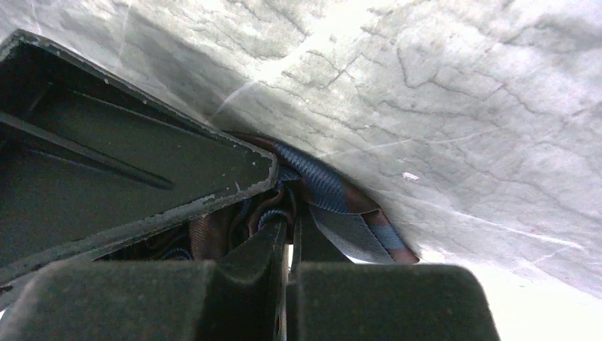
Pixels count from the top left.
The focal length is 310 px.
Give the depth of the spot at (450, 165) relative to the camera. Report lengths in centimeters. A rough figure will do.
Estimated at 8 centimeters.
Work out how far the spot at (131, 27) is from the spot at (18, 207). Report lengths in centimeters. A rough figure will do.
Best guess: 6 centimeters.
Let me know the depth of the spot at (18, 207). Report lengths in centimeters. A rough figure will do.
It's roughly 8 centimeters from the lens.
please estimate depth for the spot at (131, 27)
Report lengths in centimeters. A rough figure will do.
Estimated at 10 centimeters.
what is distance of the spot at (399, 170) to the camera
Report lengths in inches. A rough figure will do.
It's roughly 4 inches from the lens.
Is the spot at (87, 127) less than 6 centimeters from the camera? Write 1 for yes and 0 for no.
0
